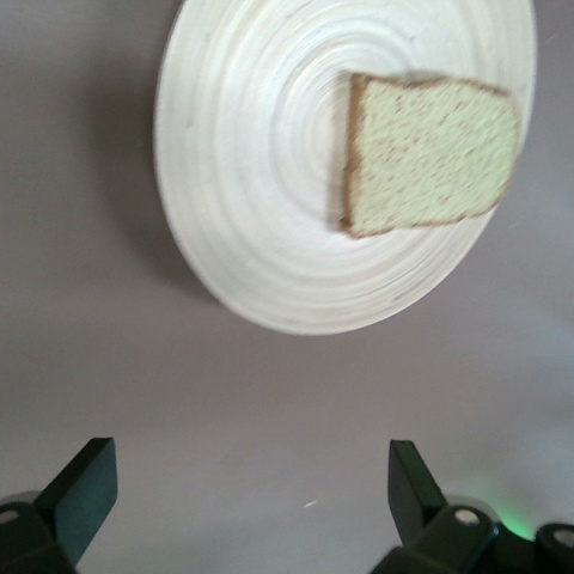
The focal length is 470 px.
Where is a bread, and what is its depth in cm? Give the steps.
Pixel: (433, 144)
Endpoints: (428, 225), (436, 81)
Size in pixels = sqrt((436 - 428)**2 + (225 - 81)**2) = 144 px
Physical size ~ 10.8 cm
Depth = focal length * physical size / size in pixels = 470 * 10.8 / 144 = 35.2 cm
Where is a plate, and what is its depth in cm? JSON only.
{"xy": [251, 104], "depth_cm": 29.5}
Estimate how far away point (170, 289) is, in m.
0.342
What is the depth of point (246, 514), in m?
0.499
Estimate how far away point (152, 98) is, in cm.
28.1
